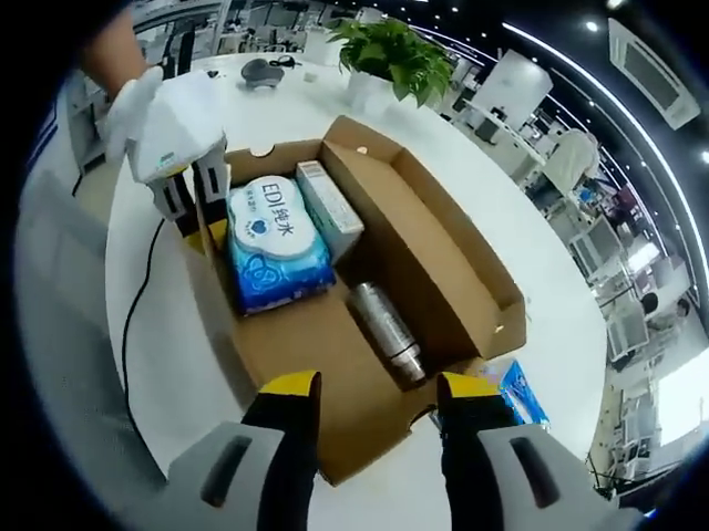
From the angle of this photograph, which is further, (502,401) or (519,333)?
(519,333)

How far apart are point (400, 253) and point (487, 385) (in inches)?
5.56

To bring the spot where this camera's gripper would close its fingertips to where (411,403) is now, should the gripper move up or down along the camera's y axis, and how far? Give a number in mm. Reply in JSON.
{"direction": "down", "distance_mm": 54}

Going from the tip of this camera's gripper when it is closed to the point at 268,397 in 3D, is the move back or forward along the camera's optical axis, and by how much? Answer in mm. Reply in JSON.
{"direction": "back", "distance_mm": 49}

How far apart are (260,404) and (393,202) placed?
238 millimetres

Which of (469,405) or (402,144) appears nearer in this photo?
(469,405)

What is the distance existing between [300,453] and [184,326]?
0.20 m

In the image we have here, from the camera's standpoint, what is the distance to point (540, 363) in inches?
12.39

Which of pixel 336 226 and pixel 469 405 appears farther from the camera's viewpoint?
pixel 336 226

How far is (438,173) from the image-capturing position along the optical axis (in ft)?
1.66

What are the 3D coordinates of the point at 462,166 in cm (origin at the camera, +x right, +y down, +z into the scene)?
(26.7, -30.9, 60.6)

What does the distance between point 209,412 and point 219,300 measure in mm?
111

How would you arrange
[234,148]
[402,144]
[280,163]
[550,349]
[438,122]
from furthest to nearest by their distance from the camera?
[438,122] → [402,144] → [550,349] → [234,148] → [280,163]

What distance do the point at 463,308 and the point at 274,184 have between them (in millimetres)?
231

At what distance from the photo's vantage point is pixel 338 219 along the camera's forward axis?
220mm

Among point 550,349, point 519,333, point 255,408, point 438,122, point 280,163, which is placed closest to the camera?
point 255,408

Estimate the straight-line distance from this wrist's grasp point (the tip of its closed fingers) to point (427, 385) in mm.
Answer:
88

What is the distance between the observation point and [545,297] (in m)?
0.43

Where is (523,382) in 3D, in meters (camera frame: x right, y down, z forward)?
(0.175, 0.129, 0.206)

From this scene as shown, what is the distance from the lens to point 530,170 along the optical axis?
2.37m

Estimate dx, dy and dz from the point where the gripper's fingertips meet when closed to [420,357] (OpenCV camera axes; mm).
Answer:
(36, 31, 89)

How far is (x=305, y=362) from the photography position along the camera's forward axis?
0.655 feet

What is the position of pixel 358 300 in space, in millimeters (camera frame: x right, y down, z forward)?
(-14, 30, 234)

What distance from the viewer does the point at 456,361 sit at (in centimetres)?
18.9

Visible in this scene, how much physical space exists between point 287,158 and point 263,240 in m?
0.12

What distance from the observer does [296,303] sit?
0.739 feet

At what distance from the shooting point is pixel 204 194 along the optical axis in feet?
0.53
